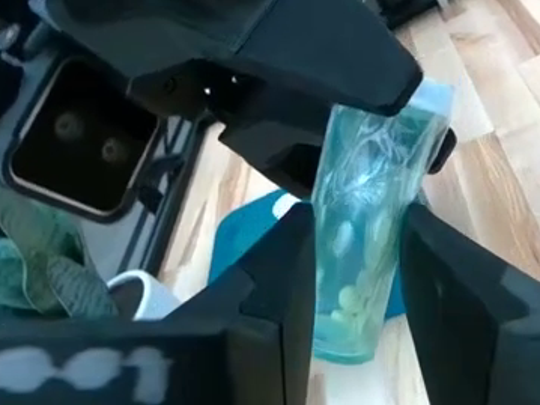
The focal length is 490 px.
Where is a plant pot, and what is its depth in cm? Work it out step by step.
Location: (145, 301)
Edges: (119, 310), (159, 283)
Apparent size = √((159 - 119)² + (310 - 283)²) = 48 px
Actual size ≈ 4.3 cm
Distance from the camera = focal length × actual size / apparent size = 490 × 4.3 / 48 = 43.9 cm
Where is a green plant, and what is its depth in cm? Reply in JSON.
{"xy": [24, 268], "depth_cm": 34.9}
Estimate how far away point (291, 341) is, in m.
0.069
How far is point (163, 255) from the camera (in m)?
0.600
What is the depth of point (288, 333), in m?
0.066
